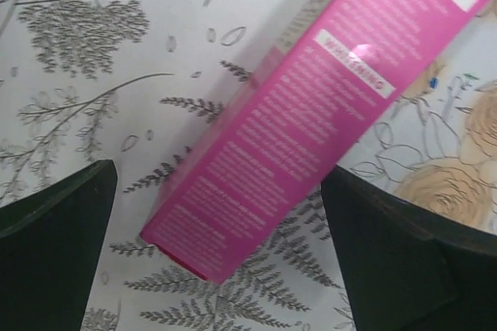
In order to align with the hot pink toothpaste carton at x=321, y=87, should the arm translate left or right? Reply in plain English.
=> Horizontally, the hot pink toothpaste carton at x=321, y=87 is offset from the gripper to the right.
